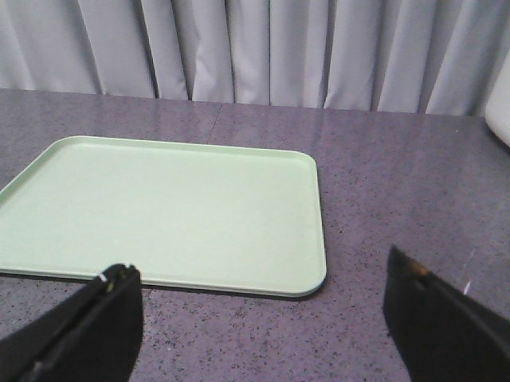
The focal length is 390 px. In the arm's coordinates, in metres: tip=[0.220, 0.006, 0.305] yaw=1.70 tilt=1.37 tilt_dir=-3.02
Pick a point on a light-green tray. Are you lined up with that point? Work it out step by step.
Light-green tray: at (164, 211)
Going straight down, the gripper lands: below the picture
Error right in the picture ≈ -0.107 m
Error up in the picture ≈ 0.288 m
Picture right, in the arm's axes = (cos(yaw), sin(yaw)) = (cos(1.70), sin(1.70)) = (-0.129, 0.992)
Picture up, in the arm's axes = (-sin(yaw), cos(yaw)) = (-0.992, -0.129)
Move = error right × picture right + error up × picture up = -0.107 × (-0.129, 0.992) + 0.288 × (-0.992, -0.129) = (-0.272, -0.143) m
Target = tip + move = (0.220, 0.006) + (-0.272, -0.143) = (-0.052, -0.137) m
Distance to move = √((-0.272)² + (-0.143)²) = 0.307 m
Lined up (within 0.02 m)? 0.307 ≥ 0.02, so no
